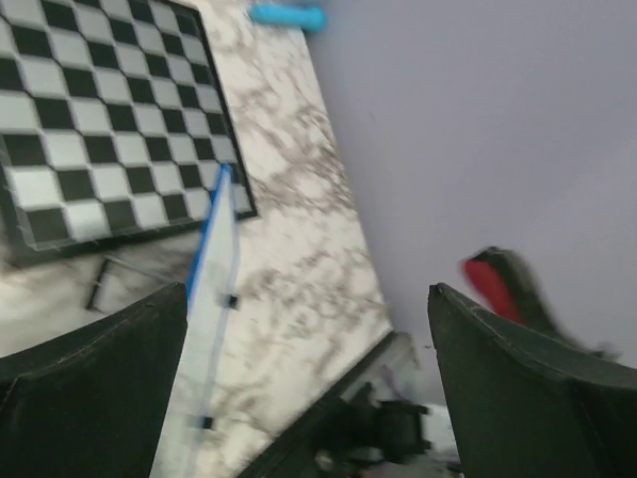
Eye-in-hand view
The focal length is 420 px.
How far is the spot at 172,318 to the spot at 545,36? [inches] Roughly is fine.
31 inches
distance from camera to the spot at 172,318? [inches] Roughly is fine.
5 inches
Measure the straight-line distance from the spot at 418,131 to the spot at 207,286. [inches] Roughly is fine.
24 inches
